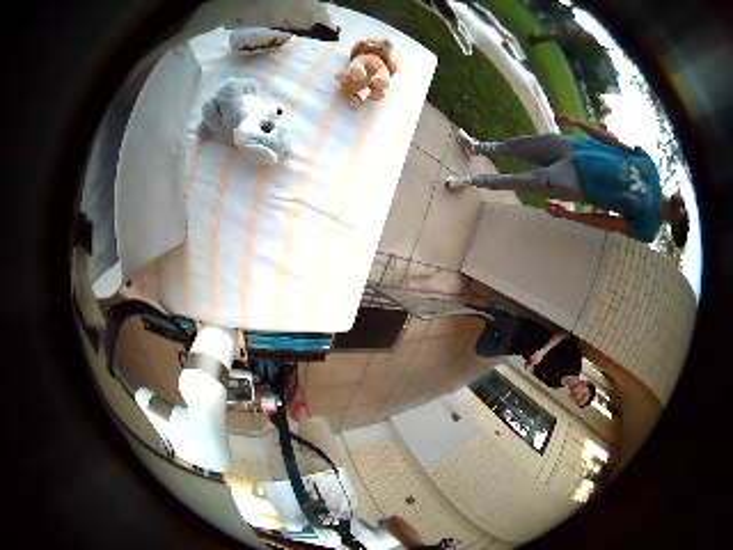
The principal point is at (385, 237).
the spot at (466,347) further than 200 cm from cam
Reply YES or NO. YES
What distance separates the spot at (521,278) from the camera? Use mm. roughly 1149 mm
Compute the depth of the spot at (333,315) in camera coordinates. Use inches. roughly 13.4 in
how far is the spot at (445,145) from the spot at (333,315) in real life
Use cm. roughly 145.6 cm
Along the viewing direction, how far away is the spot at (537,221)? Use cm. roughly 108.0 cm
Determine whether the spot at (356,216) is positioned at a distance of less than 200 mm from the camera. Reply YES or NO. NO
